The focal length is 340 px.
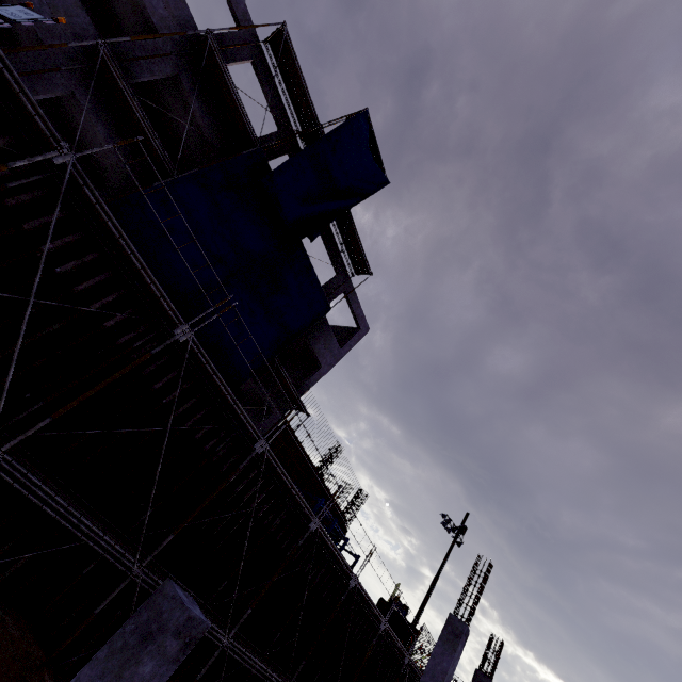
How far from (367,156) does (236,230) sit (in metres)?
9.23

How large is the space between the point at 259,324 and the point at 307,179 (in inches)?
278

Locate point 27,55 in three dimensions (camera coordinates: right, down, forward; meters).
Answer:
(-9.64, -8.76, 10.48)

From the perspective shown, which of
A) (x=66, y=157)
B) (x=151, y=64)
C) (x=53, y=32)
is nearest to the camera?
(x=66, y=157)

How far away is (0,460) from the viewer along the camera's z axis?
19.8 ft

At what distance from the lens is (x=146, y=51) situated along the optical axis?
12.7 m

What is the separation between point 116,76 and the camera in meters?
10.7

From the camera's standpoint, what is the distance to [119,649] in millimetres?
4070

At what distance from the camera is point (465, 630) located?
35.9ft

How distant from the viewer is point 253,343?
48.9 ft

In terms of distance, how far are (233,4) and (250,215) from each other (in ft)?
30.8

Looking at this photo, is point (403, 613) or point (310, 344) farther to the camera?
point (403, 613)

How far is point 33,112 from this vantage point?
5953mm

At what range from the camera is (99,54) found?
34.1 ft

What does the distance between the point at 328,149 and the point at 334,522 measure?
19.0 meters

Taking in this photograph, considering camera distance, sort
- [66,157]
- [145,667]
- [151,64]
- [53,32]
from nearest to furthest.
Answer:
[145,667] < [66,157] < [53,32] < [151,64]

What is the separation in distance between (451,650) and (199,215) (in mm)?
16942

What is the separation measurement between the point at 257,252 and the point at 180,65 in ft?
25.3

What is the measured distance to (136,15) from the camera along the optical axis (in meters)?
13.7

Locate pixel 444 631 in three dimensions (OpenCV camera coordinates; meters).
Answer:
(3.37, 9.41, 11.05)

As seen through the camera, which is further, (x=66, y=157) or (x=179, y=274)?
(x=179, y=274)

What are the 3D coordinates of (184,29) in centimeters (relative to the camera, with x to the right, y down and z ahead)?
(-618, -1234, 1350)

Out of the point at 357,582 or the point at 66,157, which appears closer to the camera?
the point at 66,157
